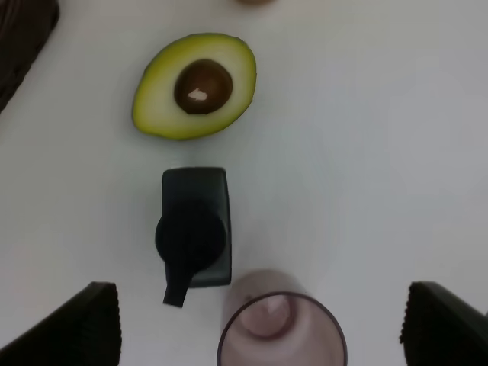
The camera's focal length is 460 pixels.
**Question:** For a two-finger grasp, how wide is the halved avocado at [194, 85]? Use centimeters. Reply in plain English.
**Answer:** 7.5 centimetres or so.

**Question:** How far from the camera would you say the pump bottle at [194, 229] is? Use centimeters. Reply in plain English.
**Answer:** Its depth is about 20.0 centimetres.

**Question:** Depth of the halved avocado at [194, 85] from the viewer? Use centimeters. Reply in plain English.
**Answer:** Its depth is about 29.0 centimetres.

